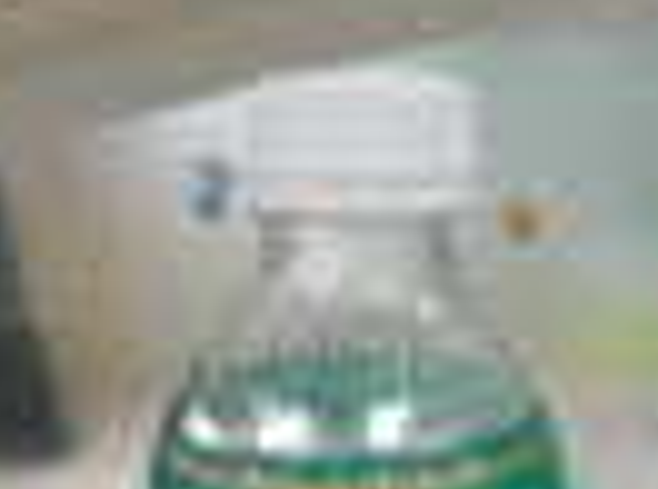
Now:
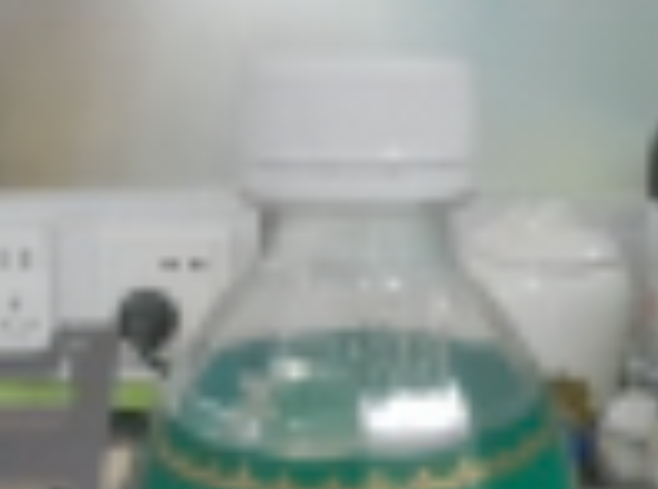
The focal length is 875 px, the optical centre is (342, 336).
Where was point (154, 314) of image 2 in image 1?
out of view
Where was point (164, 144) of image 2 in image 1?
hidden
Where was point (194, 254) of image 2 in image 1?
out of view
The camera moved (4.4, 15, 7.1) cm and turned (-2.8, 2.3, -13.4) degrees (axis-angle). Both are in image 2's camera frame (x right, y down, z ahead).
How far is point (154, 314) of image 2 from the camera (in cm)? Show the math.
In image 1: out of view, so can't triangulate
Depth ≈ 49.9 cm
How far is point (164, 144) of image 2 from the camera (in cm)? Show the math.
In image 1: hidden, so can't triangulate
Depth ≈ 52.5 cm
